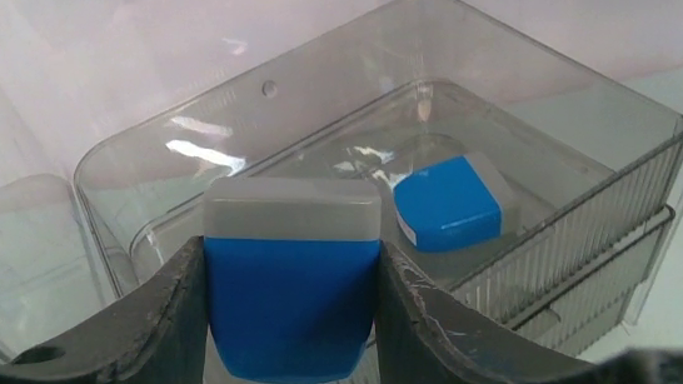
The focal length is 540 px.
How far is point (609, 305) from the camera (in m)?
0.28
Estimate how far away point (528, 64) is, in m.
0.28
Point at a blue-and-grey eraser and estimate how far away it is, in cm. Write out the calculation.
Pixel: (457, 198)
Edges: (398, 221), (509, 187)
Size in pixels = √((509 − 398)² + (221 − 187)²) = 116 px
True size ≈ 5.5 cm
Distance = focal length × true size ÷ size in pixels = 540 × 5.5 ÷ 116 = 25.6 cm
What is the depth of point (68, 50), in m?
0.42
